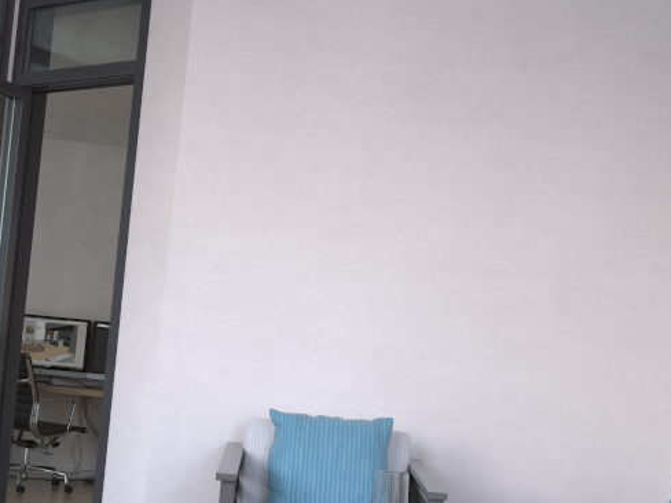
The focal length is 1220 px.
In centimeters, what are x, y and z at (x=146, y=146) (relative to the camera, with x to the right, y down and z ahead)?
(-80, -44, 517)

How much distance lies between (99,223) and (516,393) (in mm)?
5381

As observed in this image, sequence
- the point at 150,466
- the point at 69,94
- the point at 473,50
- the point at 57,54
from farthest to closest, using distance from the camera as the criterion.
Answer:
the point at 69,94, the point at 57,54, the point at 473,50, the point at 150,466

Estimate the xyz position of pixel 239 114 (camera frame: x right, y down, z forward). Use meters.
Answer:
(-0.40, -0.57, 5.09)

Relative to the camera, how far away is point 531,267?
521 cm

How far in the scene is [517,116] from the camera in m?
5.26

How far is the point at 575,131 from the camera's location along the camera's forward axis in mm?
5282

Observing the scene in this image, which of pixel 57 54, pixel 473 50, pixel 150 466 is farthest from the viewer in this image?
pixel 57 54

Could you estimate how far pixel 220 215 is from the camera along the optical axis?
5049mm

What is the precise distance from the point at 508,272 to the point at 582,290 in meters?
0.33

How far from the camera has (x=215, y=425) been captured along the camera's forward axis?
4.98 meters

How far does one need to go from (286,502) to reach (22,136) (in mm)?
2252

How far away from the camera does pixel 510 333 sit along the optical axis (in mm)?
5173

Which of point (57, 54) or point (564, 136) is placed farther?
point (57, 54)

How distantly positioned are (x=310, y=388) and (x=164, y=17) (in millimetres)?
1683

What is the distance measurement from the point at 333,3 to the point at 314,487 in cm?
204

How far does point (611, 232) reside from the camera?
5.27 meters

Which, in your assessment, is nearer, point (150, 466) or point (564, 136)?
point (150, 466)

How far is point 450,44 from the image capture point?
5241 mm

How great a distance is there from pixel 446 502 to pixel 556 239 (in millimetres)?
1210

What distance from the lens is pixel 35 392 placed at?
8596 millimetres

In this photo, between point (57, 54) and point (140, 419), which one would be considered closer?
point (140, 419)

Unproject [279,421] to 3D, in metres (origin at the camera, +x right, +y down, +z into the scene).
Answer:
(-0.21, 0.65, 4.66)
